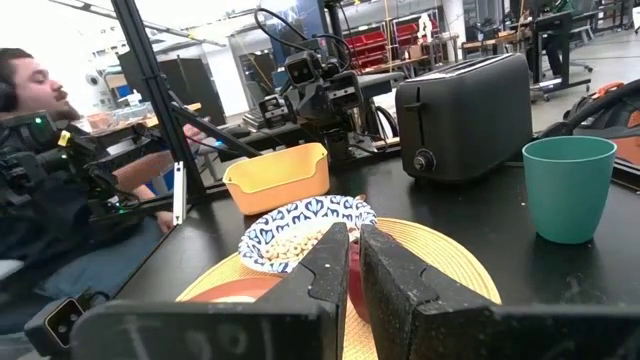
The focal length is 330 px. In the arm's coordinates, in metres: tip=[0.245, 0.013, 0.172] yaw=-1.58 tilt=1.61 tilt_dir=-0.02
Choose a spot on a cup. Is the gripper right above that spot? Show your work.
Cup: pixel (572, 161)
Where the gripper would land: below the image
Offset right in the image ≈ 0.210 m
Offset up in the image ≈ 0.197 m
Image right, in the arm's axes = (cos(yaw), sin(yaw)) = (cos(-1.58), sin(-1.58)) = (-0.009, -1.000)
Image up, in the arm's axes = (-sin(yaw), cos(yaw)) = (1.000, -0.009)
Move = offset right × image right + offset up × image up = 0.210 × (-0.009, -1.000) + 0.197 × (1.000, -0.009) = (0.195, -0.212) m
Goal = tip + move = (0.245, 0.013) + (0.195, -0.212) = (0.440, -0.199) m
Distance to move = √(0.195² + (-0.212)²) = 0.288 m
Lined up (within 0.02 m)? 0.288 ≥ 0.02, so no
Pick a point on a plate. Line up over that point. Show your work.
Plate: pixel (345, 209)
Where the gripper would land: below the image
Offset right in the image ≈ -0.014 m
Offset up in the image ≈ 0.345 m
Image right, in the arm's axes = (cos(yaw), sin(yaw)) = (cos(-1.58), sin(-1.58)) = (-0.009, -1.000)
Image up, in the arm's axes = (-sin(yaw), cos(yaw)) = (1.000, -0.009)
Move = offset right × image right + offset up × image up = -0.014 × (-0.009, -1.000) + 0.345 × (1.000, -0.009) = (0.345, 0.011) m
Goal = tip + move = (0.245, 0.013) + (0.345, 0.011) = (0.590, 0.024) m
Distance to move = √(0.345² + 0.011²) = 0.345 m
Lined up before the move (within 0.02 m)? 0.345 ≥ 0.02, so no
